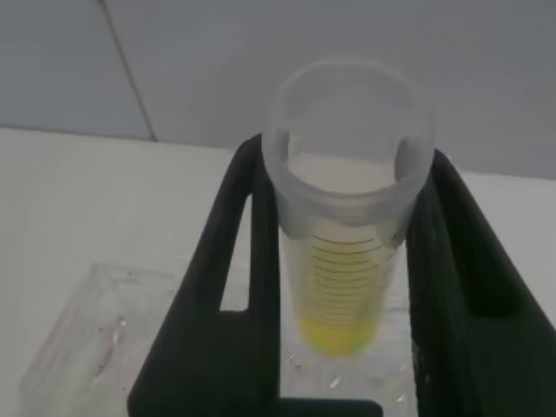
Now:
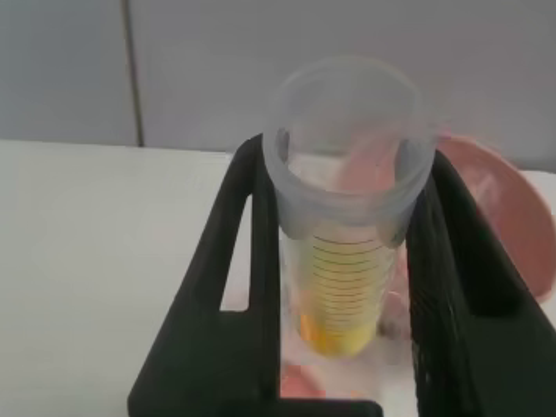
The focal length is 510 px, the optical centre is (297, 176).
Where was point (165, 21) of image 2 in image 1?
out of view
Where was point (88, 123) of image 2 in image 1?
out of view
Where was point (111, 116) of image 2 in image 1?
out of view
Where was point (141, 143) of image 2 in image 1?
out of view
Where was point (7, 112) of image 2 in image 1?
[500, 146]
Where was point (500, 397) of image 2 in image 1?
on the gripper
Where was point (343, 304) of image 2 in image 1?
moved
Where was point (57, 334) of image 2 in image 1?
out of view
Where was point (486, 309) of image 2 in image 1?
on the gripper
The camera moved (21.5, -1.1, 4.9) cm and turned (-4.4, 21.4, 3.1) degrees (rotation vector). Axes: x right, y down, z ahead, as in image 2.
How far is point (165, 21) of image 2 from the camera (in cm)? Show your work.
Same point in image 1: out of view, so can't triangulate
Depth ≈ 32.6 cm
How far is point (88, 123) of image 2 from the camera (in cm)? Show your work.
Same point in image 1: out of view, so can't triangulate
Depth ≈ 38.7 cm
